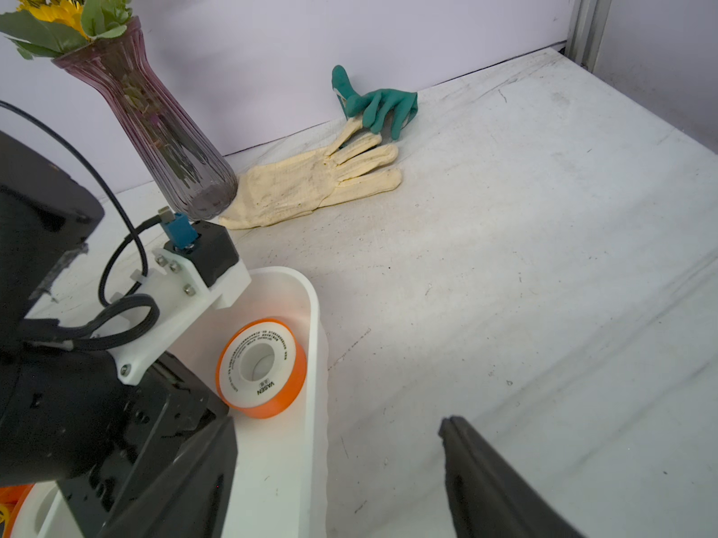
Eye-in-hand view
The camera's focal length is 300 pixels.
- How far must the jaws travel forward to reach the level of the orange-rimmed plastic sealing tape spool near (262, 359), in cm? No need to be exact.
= 13
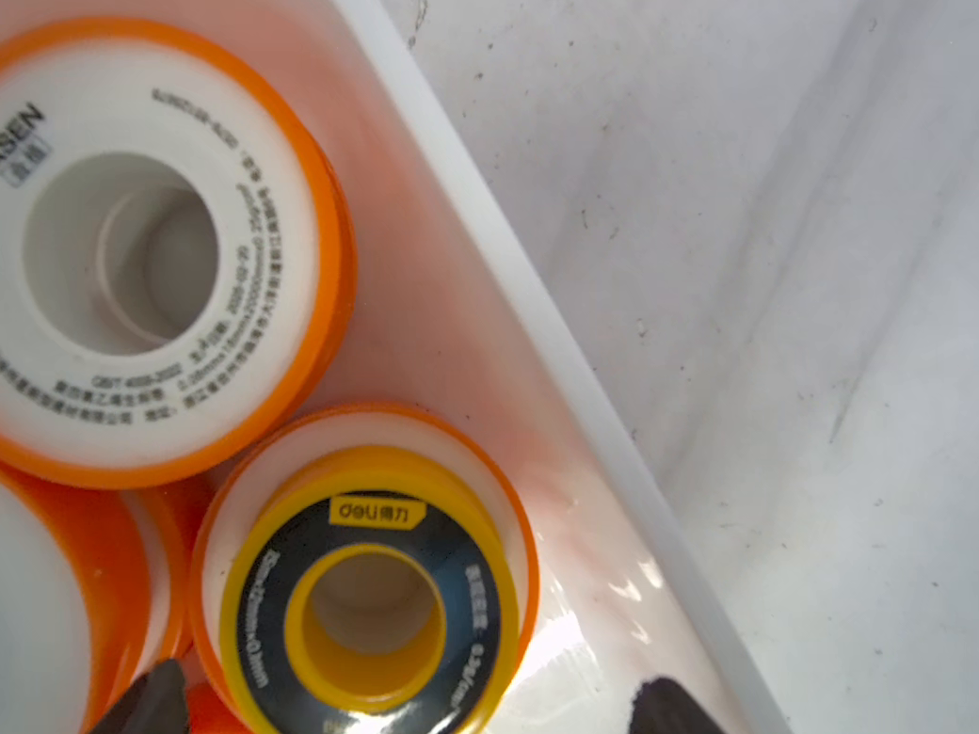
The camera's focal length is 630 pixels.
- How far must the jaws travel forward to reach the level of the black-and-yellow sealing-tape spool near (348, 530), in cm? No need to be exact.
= 3
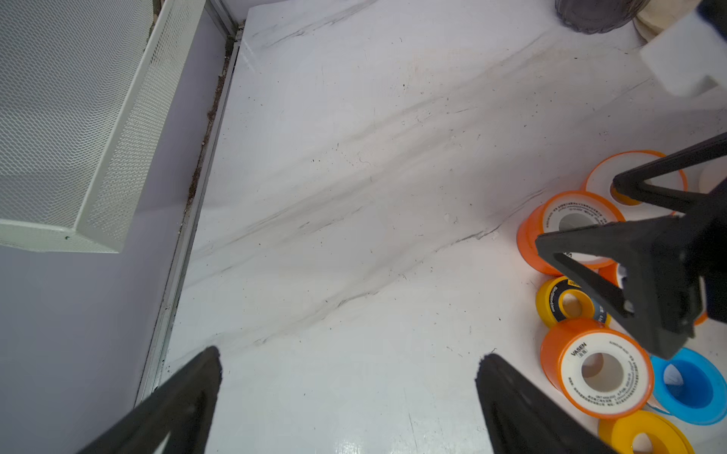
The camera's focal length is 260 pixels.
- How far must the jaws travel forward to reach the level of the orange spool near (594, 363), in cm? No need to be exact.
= 9
